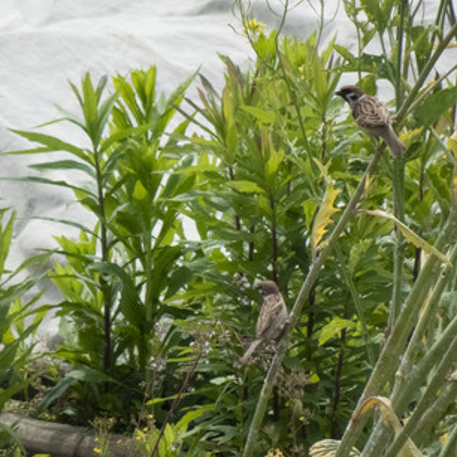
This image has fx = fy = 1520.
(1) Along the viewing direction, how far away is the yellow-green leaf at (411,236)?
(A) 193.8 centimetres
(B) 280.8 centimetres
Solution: (A) 193.8 centimetres
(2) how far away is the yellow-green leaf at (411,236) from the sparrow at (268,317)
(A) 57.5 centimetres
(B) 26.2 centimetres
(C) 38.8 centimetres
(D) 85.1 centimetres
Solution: (B) 26.2 centimetres
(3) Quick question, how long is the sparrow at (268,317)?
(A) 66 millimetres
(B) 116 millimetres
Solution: (B) 116 millimetres
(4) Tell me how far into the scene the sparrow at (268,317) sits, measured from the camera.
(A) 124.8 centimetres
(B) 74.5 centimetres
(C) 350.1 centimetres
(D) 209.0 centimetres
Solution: (D) 209.0 centimetres
